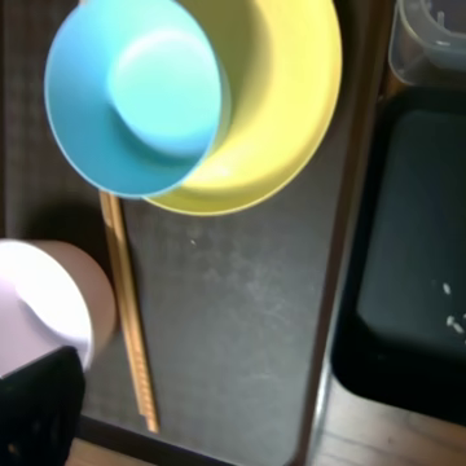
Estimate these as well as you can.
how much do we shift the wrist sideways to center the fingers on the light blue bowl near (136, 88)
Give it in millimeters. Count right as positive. -103
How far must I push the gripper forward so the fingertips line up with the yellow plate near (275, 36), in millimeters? 219
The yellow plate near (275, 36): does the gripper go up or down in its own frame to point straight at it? up
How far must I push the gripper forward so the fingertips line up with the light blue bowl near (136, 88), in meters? 0.237
